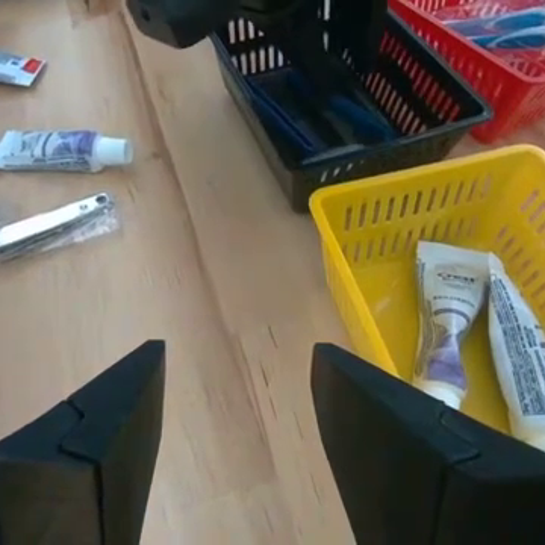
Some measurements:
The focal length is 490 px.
<question>Rotate the picture 90 degrees clockwise: which edge, bottom or top, is the yellow bin located at (494, 202) now closer to?</question>
<answer>bottom</answer>
<question>If the gripper must move toward the small tube located at (544, 421), should it shift right or left in this view?</question>
<answer>right</answer>
<question>Should a centred tool travel towards or away from the right side of the frame to grab the black bin located at (426, 103)?</question>
<answer>towards</answer>
